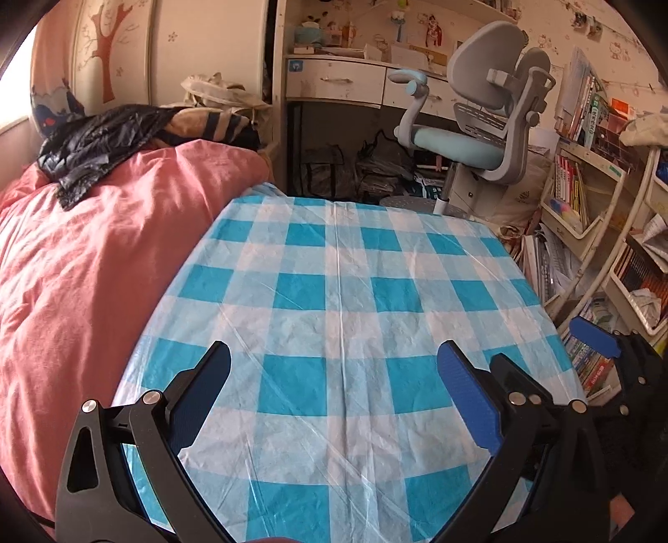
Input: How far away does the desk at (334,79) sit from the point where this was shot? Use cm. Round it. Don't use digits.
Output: eighty-five centimetres
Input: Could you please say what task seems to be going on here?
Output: Spreading out or folding a checked sheet
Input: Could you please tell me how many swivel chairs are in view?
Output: There is one swivel chair.
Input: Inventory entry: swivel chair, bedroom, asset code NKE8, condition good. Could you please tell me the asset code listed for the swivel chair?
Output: The asset code listed for the swivel chair is NKE8.
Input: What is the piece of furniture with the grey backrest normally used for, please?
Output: Sitting at a desk
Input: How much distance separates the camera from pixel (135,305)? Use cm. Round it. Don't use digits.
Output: twenty-two centimetres
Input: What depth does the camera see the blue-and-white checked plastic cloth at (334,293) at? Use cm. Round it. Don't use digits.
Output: twenty-eight centimetres
